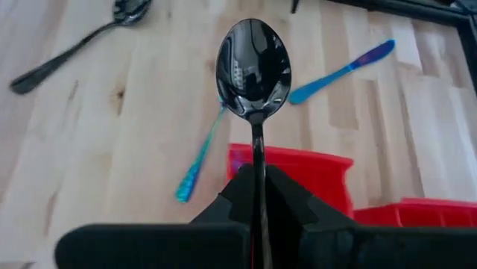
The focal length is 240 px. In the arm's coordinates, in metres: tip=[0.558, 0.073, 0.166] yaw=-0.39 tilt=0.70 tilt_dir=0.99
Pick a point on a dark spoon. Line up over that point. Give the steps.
Dark spoon: pixel (253, 67)
Spot straight below the gripper: (223, 198)
Offset right in the image ≈ -0.004 m
Offset up in the image ≈ 0.051 m
Image right, in the arm's axes = (cos(yaw), sin(yaw)) = (cos(-0.39), sin(-0.39)) = (0.925, -0.380)
Image up, in the arm's axes = (-sin(yaw), cos(yaw)) = (0.380, 0.925)
Move = offset right * image right + offset up * image up = -0.004 * (0.925, -0.380) + 0.051 * (0.380, 0.925) = (0.016, 0.049) m
Goal = tip + move = (0.558, 0.073) + (0.016, 0.049) = (0.574, 0.122) m
Length of the move = sqrt(0.016^2 + 0.049^2) = 0.052 m
Lined up before moving (within 0.02 m)? 0.052 >= 0.02, so no
